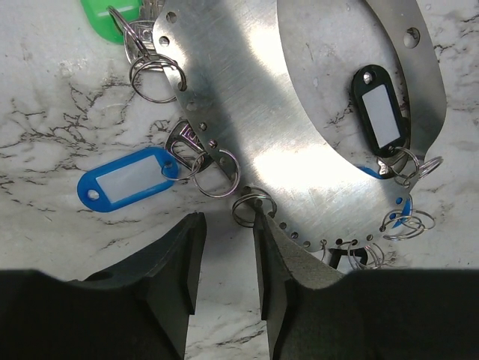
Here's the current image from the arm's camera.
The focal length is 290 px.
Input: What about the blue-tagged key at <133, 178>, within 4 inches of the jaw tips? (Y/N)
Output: Y
